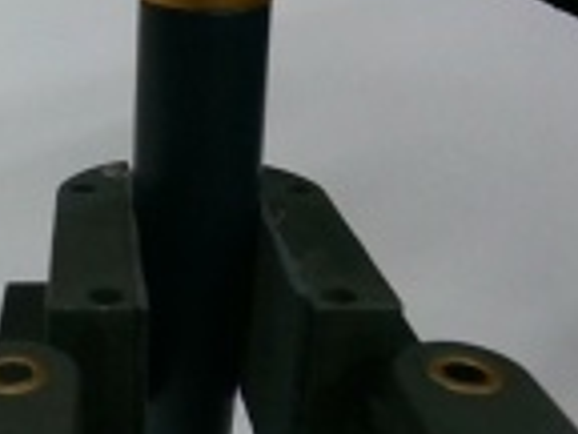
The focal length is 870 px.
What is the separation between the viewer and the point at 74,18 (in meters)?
0.379

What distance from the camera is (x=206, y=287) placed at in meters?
0.094

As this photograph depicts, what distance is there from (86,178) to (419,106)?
31.4 cm

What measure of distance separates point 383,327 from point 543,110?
0.373 metres

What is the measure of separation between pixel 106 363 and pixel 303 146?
27.9cm

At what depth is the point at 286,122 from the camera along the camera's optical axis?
361 millimetres

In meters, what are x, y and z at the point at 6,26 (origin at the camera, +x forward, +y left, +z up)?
(0.359, 0.121, 0.083)

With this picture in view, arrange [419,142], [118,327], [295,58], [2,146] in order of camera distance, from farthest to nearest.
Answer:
[295,58] > [419,142] > [2,146] > [118,327]

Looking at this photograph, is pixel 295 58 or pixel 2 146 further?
pixel 295 58

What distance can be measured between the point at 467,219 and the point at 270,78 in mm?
105

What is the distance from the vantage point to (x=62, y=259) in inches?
3.23

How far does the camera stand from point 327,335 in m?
0.079

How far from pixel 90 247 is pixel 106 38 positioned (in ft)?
1.009

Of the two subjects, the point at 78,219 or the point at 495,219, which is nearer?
the point at 78,219

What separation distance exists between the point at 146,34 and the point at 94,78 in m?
0.272

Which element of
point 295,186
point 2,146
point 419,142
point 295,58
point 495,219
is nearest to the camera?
point 295,186

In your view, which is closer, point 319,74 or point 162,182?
point 162,182

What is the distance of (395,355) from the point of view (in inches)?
3.09

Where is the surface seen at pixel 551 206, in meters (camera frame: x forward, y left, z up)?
(0.369, -0.100, 0.005)

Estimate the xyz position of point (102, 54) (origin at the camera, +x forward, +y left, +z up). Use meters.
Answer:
(0.363, 0.080, 0.070)

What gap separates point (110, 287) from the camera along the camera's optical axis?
77 millimetres

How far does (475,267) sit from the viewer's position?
0.323 m

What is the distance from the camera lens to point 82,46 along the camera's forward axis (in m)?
0.363
